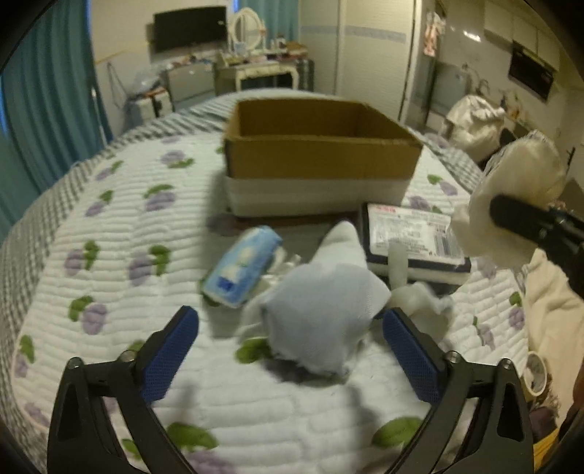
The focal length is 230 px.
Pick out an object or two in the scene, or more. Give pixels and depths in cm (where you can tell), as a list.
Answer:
- open cardboard box [318, 146]: 18.8 cm
- white label [412, 233]: 18.9 cm
- cream blanket [555, 310]
- pale blue cloth [321, 310]: 12.8 cm
- cup [535, 372]
- blue tissue pack [243, 270]: 17.4 cm

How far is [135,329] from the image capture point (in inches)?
6.68

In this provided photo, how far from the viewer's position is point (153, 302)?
0.645ft

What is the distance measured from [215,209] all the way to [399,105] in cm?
231.2

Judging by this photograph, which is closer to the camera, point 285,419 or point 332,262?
point 285,419

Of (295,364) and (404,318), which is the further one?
(295,364)

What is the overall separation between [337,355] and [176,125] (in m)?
0.569

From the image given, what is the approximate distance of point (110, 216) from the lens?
26.2 centimetres

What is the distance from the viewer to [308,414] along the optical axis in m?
0.106

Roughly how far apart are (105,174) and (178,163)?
171 mm

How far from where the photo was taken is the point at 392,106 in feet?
5.858

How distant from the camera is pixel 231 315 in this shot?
7.56 inches

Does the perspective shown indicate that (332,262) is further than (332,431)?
Yes

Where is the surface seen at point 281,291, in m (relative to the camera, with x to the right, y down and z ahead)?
(-0.005, 0.029, 0.143)

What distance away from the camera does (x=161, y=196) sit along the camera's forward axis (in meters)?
0.287

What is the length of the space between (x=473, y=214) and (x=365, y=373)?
0.128 metres

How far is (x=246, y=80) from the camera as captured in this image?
178.2 centimetres

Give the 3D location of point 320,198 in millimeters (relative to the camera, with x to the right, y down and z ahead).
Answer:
(33, -50, 232)
